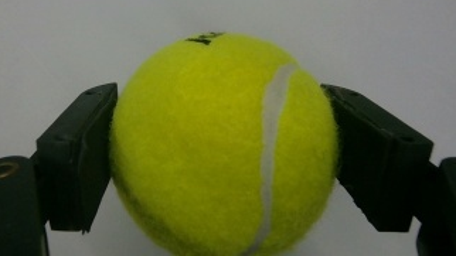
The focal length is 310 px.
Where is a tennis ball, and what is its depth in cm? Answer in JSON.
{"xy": [223, 146], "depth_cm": 6.5}
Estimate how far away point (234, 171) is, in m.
0.066
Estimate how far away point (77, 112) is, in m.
0.079
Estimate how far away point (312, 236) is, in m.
0.140
